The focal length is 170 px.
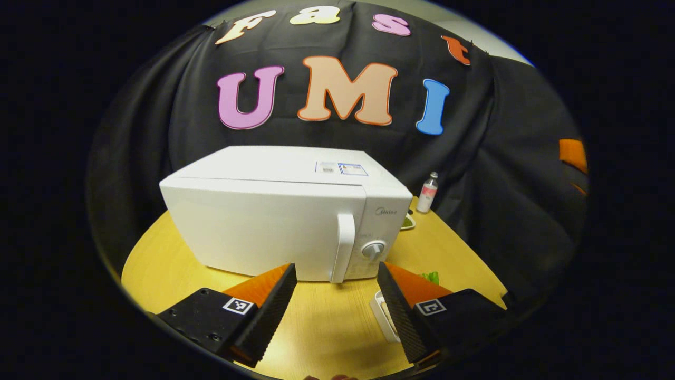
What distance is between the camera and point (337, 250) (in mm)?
210

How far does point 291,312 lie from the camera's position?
0.226 meters

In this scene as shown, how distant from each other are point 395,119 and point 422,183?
34.0 cm

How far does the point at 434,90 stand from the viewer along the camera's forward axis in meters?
0.484

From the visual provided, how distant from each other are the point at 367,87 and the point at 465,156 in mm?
580

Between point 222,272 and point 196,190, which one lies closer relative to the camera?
point 196,190

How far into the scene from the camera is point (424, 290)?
0.087 meters

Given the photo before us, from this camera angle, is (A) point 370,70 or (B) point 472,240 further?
(B) point 472,240

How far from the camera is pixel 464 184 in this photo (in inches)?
27.38

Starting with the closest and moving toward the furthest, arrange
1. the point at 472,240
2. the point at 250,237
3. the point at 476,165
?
the point at 250,237, the point at 476,165, the point at 472,240

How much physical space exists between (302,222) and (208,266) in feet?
0.994

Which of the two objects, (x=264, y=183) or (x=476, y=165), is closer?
(x=264, y=183)

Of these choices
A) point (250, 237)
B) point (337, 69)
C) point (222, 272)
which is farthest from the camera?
point (337, 69)

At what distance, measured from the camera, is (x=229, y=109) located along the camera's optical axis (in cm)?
49.8

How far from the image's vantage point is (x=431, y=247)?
0.432m

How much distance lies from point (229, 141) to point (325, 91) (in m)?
0.444

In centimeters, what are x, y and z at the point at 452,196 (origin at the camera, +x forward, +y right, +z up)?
(74.0, 60.5, -2.3)

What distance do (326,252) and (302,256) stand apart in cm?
3.9

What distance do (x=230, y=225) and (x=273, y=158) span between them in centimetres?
15.9

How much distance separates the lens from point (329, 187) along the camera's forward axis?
0.200 metres

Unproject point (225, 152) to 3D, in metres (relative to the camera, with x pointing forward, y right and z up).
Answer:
(0.325, -0.263, 0.108)

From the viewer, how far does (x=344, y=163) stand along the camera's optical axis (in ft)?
0.993

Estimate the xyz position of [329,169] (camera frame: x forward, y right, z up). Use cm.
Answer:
(25.8, -1.1, 4.0)
